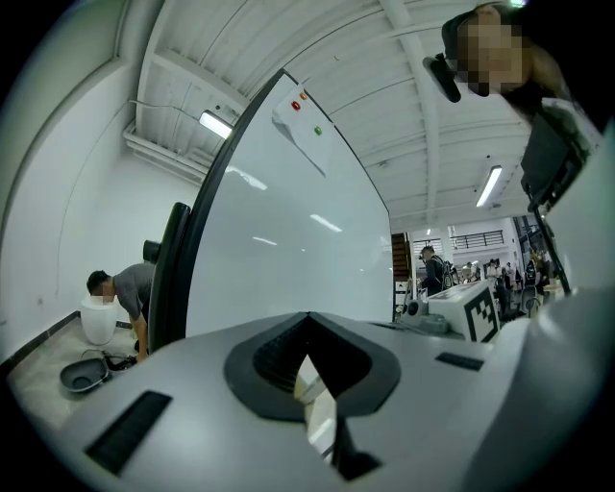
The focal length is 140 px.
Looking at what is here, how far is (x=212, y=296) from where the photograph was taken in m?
0.109

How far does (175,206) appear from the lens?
93 mm

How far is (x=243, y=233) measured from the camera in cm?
13.7

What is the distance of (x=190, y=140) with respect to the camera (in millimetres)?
823

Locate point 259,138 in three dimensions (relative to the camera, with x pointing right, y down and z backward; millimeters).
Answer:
(-60, -133, -153)

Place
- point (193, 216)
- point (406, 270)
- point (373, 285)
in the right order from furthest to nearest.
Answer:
point (406, 270), point (373, 285), point (193, 216)

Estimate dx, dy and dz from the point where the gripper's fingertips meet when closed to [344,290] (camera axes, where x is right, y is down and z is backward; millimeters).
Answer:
(63, 35, -159)

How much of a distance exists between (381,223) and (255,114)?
1.616 feet

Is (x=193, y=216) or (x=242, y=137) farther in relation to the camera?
(x=242, y=137)

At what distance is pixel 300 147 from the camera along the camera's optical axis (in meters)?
0.208

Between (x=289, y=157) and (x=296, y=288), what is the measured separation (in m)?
0.185

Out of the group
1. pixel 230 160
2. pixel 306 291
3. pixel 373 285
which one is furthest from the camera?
pixel 373 285

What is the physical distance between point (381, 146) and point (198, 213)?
1.199 m

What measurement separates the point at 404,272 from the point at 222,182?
7.654ft

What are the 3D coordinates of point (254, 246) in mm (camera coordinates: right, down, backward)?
(-56, 1, -145)

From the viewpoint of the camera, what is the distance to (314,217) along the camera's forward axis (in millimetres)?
224

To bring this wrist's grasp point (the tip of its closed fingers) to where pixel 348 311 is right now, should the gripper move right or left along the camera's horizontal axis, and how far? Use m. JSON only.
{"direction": "right", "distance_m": 0.074}

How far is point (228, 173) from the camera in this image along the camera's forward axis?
4.93 inches

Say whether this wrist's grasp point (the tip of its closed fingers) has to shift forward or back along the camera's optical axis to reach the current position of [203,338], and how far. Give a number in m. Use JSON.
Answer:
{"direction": "back", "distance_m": 0.049}

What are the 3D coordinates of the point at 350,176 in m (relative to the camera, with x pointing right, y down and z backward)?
(0.107, -0.174, -0.338)

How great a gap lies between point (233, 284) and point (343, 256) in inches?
8.12

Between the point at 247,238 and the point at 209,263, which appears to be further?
the point at 247,238

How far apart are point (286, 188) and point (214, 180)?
0.092 meters

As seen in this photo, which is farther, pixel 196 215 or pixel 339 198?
pixel 339 198

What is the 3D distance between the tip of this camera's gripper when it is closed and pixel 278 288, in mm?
68

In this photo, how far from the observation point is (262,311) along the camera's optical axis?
0.144m

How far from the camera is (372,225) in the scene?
421mm
